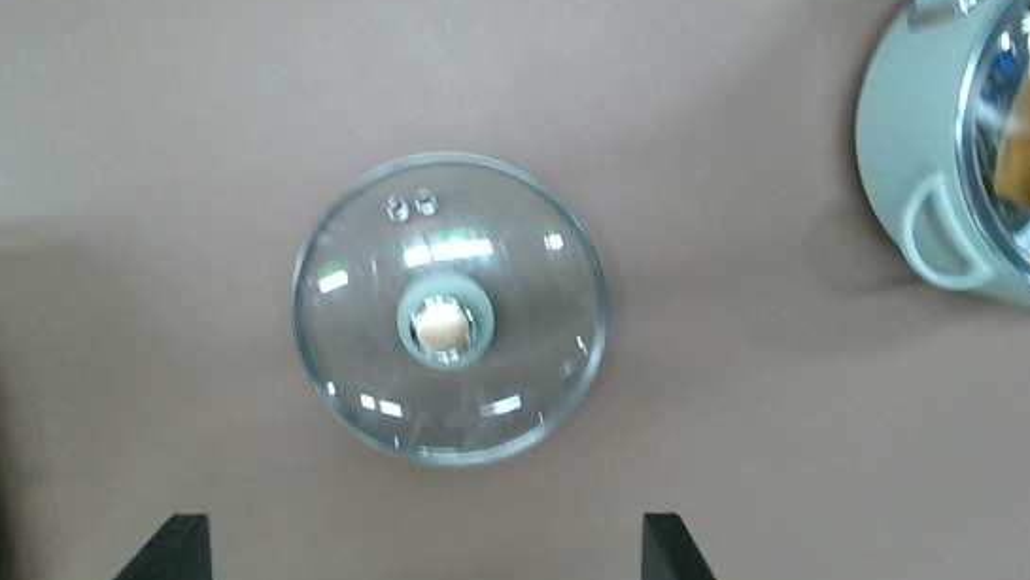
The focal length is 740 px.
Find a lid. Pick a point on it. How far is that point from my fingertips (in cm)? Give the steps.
Where the fingertips would meet: at (428, 530), depth ~ 16.4 cm
Lid: at (450, 301), depth ~ 50.9 cm
Forward = object depth - fingertip depth = 50.9 - 16.4 = 34.5 cm
Right of the fingertips ~ -0.6 cm
Down from the fingertips ~ -2.9 cm
Distance = sqrt(forward**2 + right**2 + down**2) = sqrt(34.5**2 + (-0.6)**2 + (-2.9)**2) = 34.6 cm
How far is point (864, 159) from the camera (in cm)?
50.8
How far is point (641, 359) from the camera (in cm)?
56.3
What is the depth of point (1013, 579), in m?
0.58
